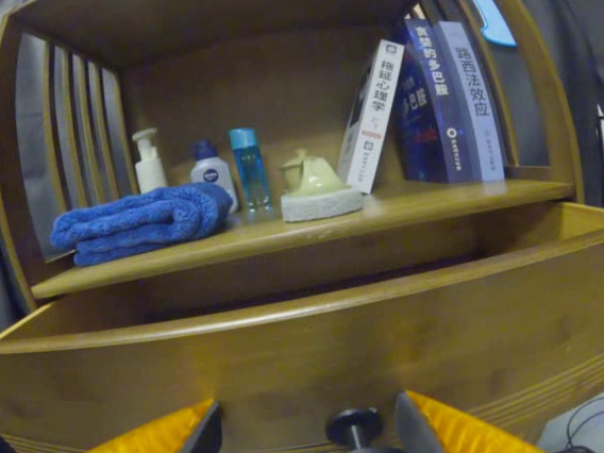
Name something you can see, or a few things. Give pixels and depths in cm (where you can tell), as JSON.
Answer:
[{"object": "white pump bottle", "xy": [148, 160], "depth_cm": 51.4}, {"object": "clear blue bottle", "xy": [250, 166]}]

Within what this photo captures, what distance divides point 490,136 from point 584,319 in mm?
301

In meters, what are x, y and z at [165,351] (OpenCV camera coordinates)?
(-0.059, 0.059, 0.132)

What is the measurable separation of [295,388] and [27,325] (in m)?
0.237

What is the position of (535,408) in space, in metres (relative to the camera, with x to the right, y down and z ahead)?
(0.138, 0.116, 0.142)

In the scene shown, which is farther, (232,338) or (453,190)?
(453,190)

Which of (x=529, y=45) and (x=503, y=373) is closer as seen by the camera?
(x=503, y=373)

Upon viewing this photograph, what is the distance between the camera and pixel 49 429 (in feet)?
0.442

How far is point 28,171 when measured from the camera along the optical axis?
58.4 cm

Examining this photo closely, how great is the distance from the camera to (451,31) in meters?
0.350

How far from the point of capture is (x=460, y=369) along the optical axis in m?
0.137

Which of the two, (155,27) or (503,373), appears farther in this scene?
(155,27)

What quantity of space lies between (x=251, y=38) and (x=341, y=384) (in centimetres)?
66.4

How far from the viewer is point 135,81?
0.566 meters

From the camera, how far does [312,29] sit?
1.865 feet

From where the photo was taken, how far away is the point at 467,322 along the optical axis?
0.136m

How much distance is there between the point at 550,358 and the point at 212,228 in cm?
29.6

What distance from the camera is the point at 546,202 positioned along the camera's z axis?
288 mm
